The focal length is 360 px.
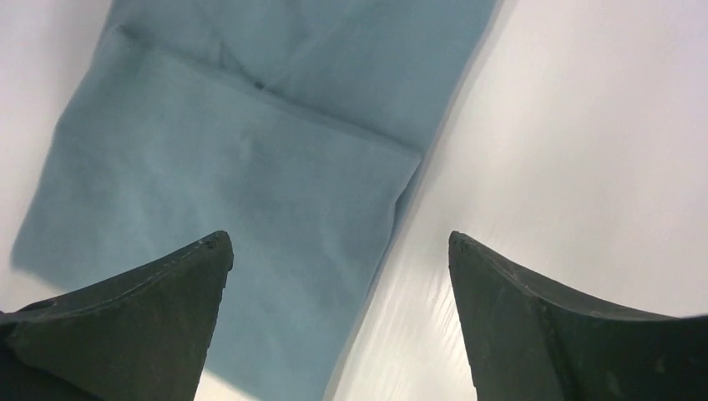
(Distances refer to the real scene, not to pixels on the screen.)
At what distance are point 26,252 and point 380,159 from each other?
286mm

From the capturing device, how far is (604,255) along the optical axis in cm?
22.1

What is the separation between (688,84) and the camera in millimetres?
214

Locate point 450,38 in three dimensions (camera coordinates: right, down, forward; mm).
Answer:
(65, -104, 233)

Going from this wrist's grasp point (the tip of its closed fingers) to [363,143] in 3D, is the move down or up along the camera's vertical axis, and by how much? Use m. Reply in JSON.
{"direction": "up", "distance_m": 0.055}

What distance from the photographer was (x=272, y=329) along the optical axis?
9.88 inches

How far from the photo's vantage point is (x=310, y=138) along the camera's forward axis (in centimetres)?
24.6

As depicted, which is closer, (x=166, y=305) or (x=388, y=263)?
(x=166, y=305)

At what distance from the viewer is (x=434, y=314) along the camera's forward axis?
236 mm

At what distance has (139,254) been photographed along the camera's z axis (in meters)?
0.265

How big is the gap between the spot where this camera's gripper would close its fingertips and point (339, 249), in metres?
0.096

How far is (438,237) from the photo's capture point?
235 mm

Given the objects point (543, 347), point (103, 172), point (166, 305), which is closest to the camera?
point (543, 347)

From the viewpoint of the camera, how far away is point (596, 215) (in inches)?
8.71

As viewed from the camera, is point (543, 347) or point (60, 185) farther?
point (60, 185)

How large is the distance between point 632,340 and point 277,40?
254mm

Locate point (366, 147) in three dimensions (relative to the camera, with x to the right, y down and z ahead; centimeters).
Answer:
(1.1, -3.4, 24.1)

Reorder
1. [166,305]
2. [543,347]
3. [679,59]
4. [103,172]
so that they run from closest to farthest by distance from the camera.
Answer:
[543,347] → [166,305] → [679,59] → [103,172]

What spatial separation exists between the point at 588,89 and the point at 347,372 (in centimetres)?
24.1

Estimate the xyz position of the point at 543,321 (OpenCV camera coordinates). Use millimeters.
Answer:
(40, 25, 73)

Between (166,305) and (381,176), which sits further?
(381,176)

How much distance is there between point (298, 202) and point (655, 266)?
22.8 centimetres

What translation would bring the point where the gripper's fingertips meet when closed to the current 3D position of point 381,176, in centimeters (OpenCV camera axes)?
(2.7, -3.3, 9.0)

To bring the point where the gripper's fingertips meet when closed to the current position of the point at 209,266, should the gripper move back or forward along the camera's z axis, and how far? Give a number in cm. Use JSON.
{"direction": "back", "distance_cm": 2.1}

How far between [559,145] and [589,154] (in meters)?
0.018

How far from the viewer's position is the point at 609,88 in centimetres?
22.0

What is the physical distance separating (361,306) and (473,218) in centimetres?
9.5
